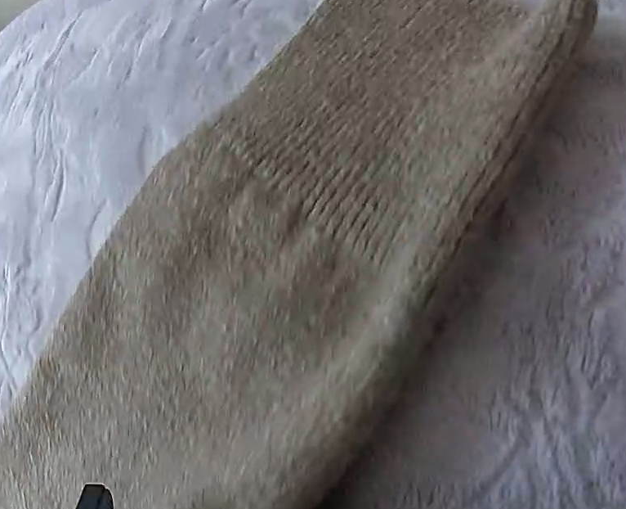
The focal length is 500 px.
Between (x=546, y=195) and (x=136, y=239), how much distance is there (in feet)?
0.347

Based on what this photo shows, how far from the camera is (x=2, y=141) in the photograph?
0.733 feet

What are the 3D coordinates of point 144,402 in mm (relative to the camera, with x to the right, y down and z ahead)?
(-44, 38, 122)

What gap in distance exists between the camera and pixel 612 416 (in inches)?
3.05

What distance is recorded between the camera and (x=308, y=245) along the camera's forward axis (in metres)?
0.109

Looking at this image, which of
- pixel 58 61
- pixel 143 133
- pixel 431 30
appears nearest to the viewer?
pixel 431 30

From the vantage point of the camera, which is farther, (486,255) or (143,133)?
(143,133)

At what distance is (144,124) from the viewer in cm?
16.4

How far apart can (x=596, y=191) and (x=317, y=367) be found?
0.069 metres

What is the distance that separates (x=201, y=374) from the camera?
115 mm

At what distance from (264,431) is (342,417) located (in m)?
0.019

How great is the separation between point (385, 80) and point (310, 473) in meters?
0.086

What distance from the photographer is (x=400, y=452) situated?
0.312 feet

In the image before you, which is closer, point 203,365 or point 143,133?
point 203,365

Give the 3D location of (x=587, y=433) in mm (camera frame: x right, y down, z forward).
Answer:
(53, 28, 79)

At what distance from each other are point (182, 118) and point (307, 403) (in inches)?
3.99

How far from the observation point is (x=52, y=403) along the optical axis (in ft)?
0.466

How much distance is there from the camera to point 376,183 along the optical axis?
0.345 ft

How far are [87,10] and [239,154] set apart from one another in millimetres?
167

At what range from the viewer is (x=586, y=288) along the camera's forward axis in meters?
0.085

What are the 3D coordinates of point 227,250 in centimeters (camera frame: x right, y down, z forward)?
(-2.0, -0.1, 12.0)

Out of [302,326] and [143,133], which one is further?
[143,133]

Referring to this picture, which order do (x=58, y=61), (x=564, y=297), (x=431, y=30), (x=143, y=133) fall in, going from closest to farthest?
(x=564, y=297) → (x=431, y=30) → (x=143, y=133) → (x=58, y=61)
